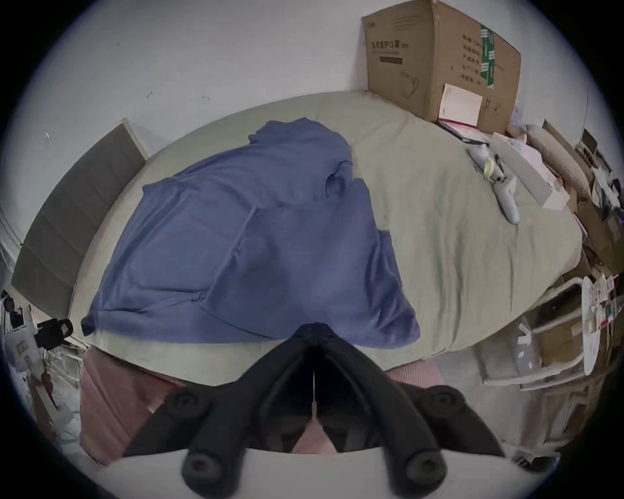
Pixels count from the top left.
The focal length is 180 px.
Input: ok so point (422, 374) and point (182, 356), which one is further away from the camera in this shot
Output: point (182, 356)
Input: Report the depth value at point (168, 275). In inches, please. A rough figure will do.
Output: 9
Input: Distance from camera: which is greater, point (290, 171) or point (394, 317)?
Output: point (290, 171)
